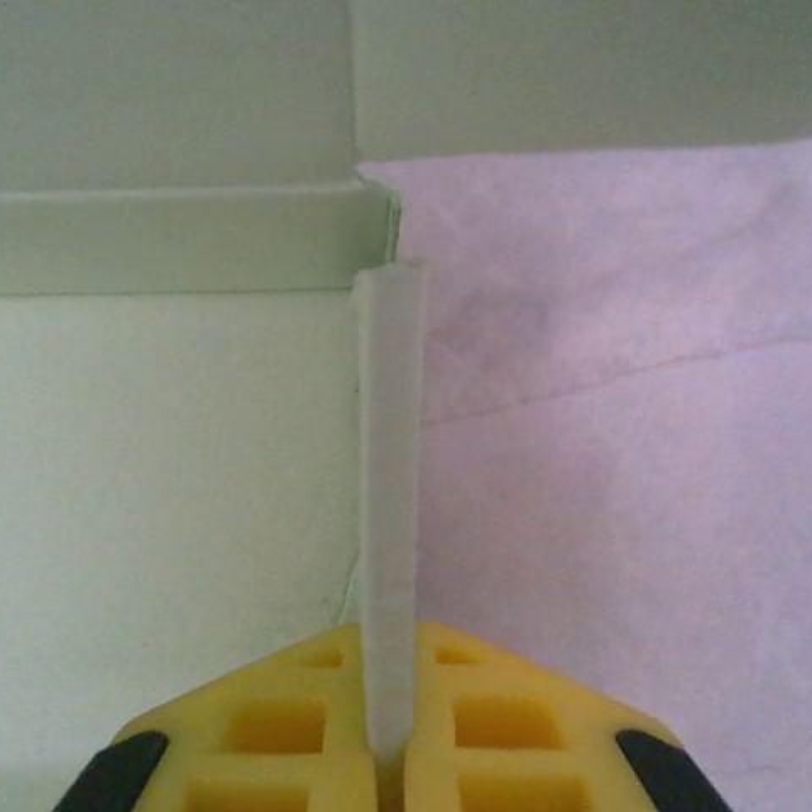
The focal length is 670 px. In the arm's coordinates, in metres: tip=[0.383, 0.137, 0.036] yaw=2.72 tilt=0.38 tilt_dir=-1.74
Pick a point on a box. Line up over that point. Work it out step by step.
Box: at (112, 219)
Spot straight below the gripper: (400, 597)
Error right in the image ≈ -0.047 m
Error up in the image ≈ 0.066 m
Image right, in the arm's axes = (cos(yaw), sin(yaw)) = (cos(2.72), sin(2.72)) = (-0.912, 0.409)
Image up, in the arm's axes = (-sin(yaw), cos(yaw)) = (-0.409, -0.912)
Move = error right · image right + error up · image up = -0.047 · (-0.912, 0.409) + 0.066 · (-0.409, -0.912) = (0.016, -0.079) m
New position = tip + move = (0.383, 0.137) + (0.016, -0.079) = (0.399, 0.058) m
Distance to move = √(0.016² + (-0.079)²) = 0.081 m
Lined up to begin with (within 0.02 m)? 0.081 ≥ 0.02, so no
